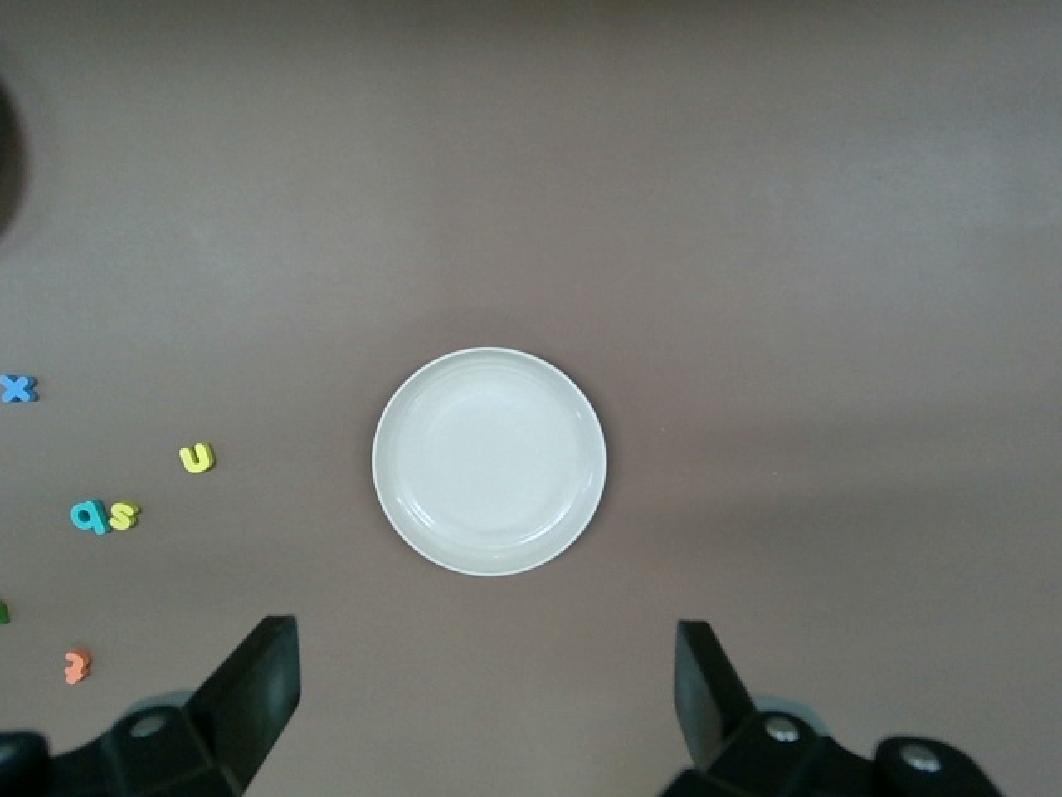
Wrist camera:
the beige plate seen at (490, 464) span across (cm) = 20.0
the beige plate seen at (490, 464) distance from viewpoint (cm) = 56.5
